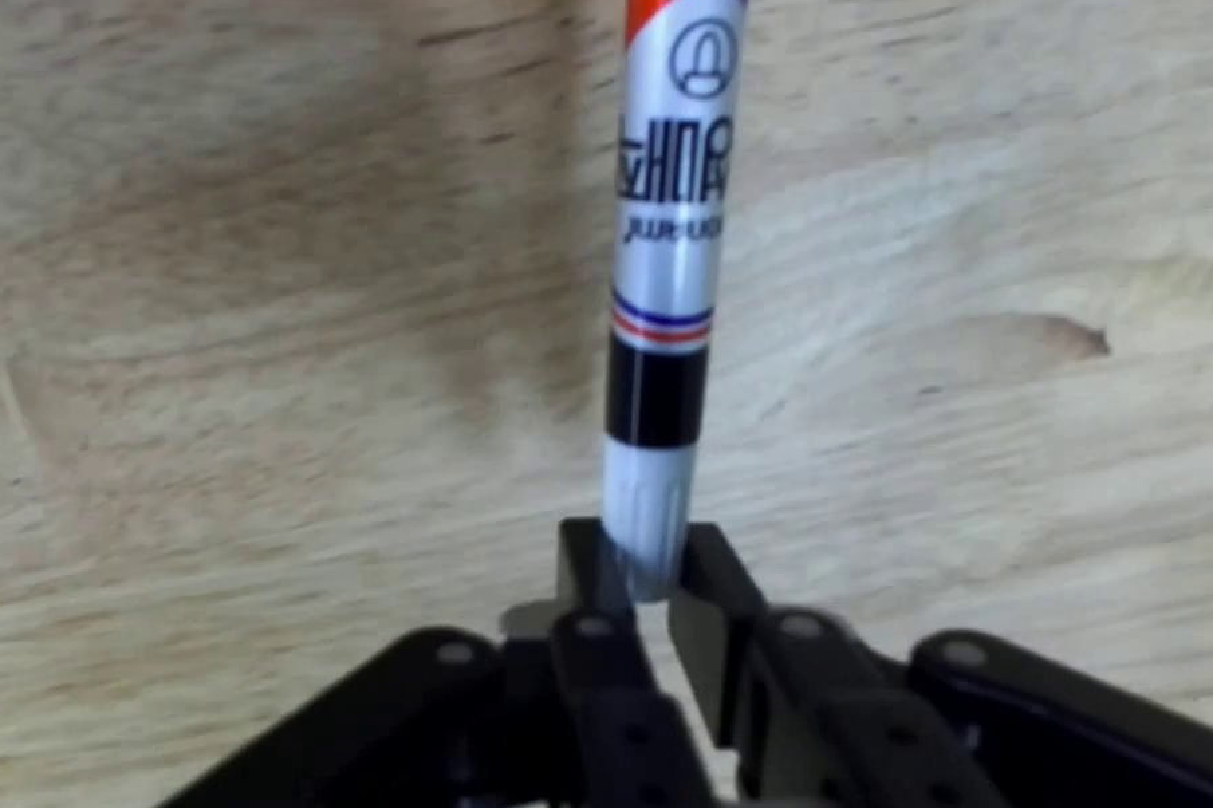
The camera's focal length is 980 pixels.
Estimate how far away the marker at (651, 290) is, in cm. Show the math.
Actual size ~ 1.4 cm
Edge pixels: (613, 288), (715, 294)
Size in the image = sqrt((715 - 613)**2 + (294 - 288)**2) = 102 px
Distance = focal length * actual size / size in the image = 980 * 1.4 / 102 = 13.5 cm
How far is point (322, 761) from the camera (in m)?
0.101
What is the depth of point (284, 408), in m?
0.204
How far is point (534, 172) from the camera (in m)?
0.184
